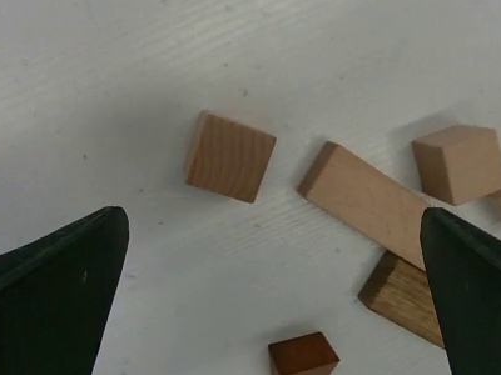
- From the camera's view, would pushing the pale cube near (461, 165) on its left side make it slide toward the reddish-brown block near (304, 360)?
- No.
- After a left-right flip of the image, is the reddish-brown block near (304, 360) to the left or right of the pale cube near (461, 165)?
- Right.
